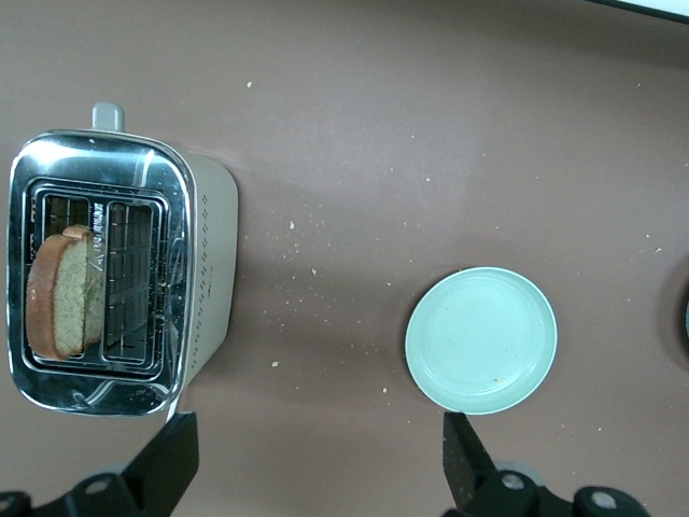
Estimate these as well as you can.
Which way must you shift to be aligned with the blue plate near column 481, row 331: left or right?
Right.

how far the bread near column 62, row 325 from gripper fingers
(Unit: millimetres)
Around 261 millimeters.

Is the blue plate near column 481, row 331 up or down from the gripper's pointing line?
Down.

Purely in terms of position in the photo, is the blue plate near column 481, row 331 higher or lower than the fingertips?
Higher.

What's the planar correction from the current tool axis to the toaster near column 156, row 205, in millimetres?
Left: 148 millimeters / up: 94 millimeters.

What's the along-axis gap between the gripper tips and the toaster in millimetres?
Around 187 millimeters.

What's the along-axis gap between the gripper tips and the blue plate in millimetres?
Around 383 millimeters.

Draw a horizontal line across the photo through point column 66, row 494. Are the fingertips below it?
No.

